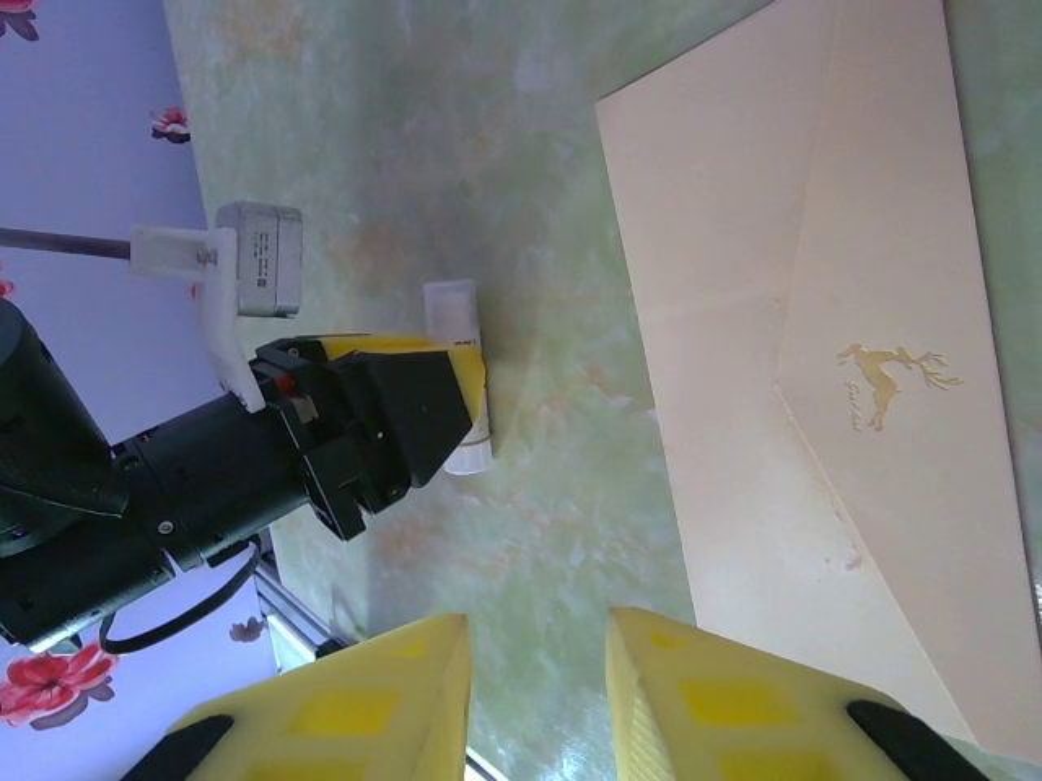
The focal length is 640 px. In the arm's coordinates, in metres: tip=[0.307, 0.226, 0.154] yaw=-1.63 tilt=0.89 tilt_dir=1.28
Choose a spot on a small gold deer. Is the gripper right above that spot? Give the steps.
Small gold deer: pixel (870, 362)
Where the gripper would land: (906, 434)
Gap right in the image ≈ -0.011 m
Gap up in the image ≈ 0.019 m
Image right, in the arm's axes = (cos(yaw), sin(yaw)) = (cos(-1.63), sin(-1.63)) = (-0.059, -0.998)
Image up, in the arm's axes = (-sin(yaw), cos(yaw)) = (0.998, -0.059)
Move = gap right · image right + gap up · image up = -0.011 · (-0.059, -0.998) + 0.019 · (0.998, -0.059) = (0.020, 0.010) m
Target = tip + move = (0.307, 0.226) + (0.020, 0.010) = (0.327, 0.236) m
Length of the move = √(0.020² + 0.010²) = 0.022 m
Lined up (within 0.02 m)? 0.022 ≥ 0.02, so no
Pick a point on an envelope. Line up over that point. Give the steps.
Envelope: pixel (787, 163)
Where the gripper would land: (906, 434)
Gap right in the image ≈ -0.040 m
Gap up in the image ≈ 0.075 m
Image right, in the arm's axes = (cos(yaw), sin(yaw)) = (cos(-1.63), sin(-1.63)) = (-0.059, -0.998)
Image up, in the arm's axes = (-sin(yaw), cos(yaw)) = (0.998, -0.059)
Move = gap right · image right + gap up · image up = -0.040 · (-0.059, -0.998) + 0.075 · (0.998, -0.059) = (0.077, 0.035) m
Target = tip + move = (0.307, 0.226) + (0.077, 0.035) = (0.384, 0.261) m
Length of the move = √(0.077² + 0.035²) = 0.085 m
Lined up before the move (within 0.02 m)? 0.085 ≥ 0.02, so no
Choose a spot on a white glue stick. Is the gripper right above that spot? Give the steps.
White glue stick: pixel (450, 301)
Where the gripper would land: (906, 434)
Gap right in the image ≈ -0.205 m
Gap up in the image ≈ 0.023 m
Image right, in the arm's axes = (cos(yaw), sin(yaw)) = (cos(-1.63), sin(-1.63)) = (-0.059, -0.998)
Image up, in the arm's axes = (-sin(yaw), cos(yaw)) = (0.998, -0.059)
Move = gap right · image right + gap up · image up = -0.205 · (-0.059, -0.998) + 0.023 · (0.998, -0.059) = (0.035, 0.203) m
Target = tip + move = (0.307, 0.226) + (0.035, 0.203) = (0.342, 0.429) m
Length of the move = √(0.035² + 0.203²) = 0.206 m
Lined up (within 0.02 m)? 0.206 ≥ 0.02, so no
